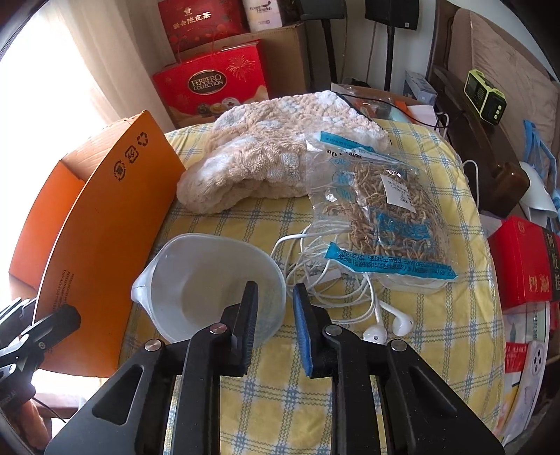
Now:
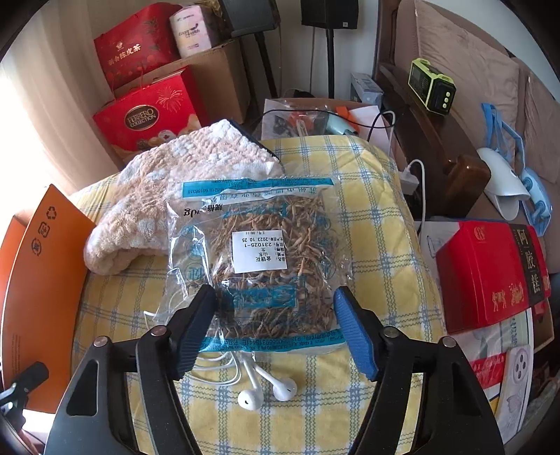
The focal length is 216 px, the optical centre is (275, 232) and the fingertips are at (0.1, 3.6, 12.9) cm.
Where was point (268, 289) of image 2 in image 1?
[410, 225]
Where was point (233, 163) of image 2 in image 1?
[352, 127]
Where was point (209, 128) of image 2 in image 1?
[314, 95]
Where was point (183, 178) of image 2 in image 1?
[304, 130]
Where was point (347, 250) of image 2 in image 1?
[441, 214]
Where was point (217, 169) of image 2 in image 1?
[341, 128]
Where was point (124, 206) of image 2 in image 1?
[254, 140]
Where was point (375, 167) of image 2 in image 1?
[450, 157]
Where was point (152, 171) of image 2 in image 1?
[263, 120]
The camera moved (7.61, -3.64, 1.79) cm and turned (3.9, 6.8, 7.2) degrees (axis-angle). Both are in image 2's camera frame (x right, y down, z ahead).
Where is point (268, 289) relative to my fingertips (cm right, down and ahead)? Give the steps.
In image 1: (410, 225)
Lens distortion: too large to triangulate
Estimated depth ~ 10.9 cm
Right of the camera = (x - centre x) * depth / focal length = (268 - 275) * 10.9 / 216 = -0.4 cm
Down from the camera = (y - centre y) * depth / focal length = (289 - 232) * 10.9 / 216 = 2.9 cm
Offset = (right, down, depth) - fingertips = (-0.4, 2.9, 10.9) - (0.1, 3.6, 12.9) = (-0.5, -0.7, -2.0) cm
If I closed now, would that point be between the fingertips? maybe
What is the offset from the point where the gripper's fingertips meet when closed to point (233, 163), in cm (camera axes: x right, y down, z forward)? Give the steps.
In image 1: (352, 127)
Lens distortion: too large to triangulate
Estimated depth ~ 17.8 cm
Right of the camera ~ -3.6 cm
Down from the camera ~ -6.0 cm
Offset = (right, down, depth) - fingertips = (-3.6, -6.0, 17.8) - (0.1, 3.6, 12.9) = (-3.7, -9.6, 4.9) cm
If I closed now, would that point be between the fingertips? no
